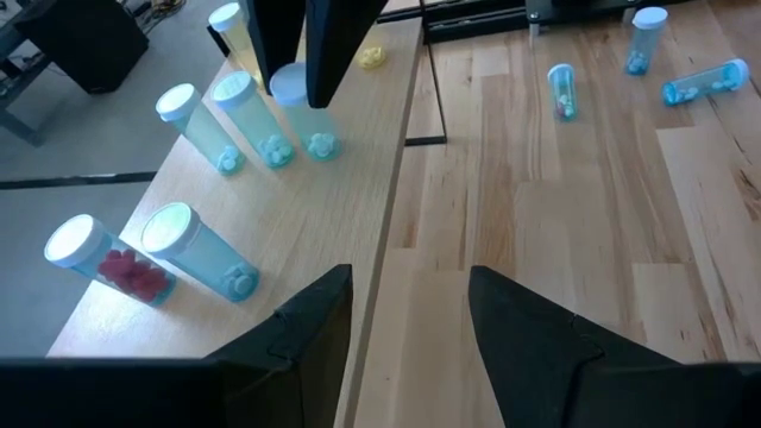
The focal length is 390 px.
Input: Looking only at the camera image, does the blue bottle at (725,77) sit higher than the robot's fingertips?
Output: Yes.
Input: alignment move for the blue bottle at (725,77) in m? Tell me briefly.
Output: 0.313 m right and 0.056 m up in the gripper's frame.
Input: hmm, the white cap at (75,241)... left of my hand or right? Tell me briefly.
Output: Going by the photo, left.
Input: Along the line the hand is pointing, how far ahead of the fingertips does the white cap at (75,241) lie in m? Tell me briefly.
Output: 0.070 m ahead.
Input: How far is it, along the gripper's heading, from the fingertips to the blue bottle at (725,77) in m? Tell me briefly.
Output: Around 0.289 m to go.
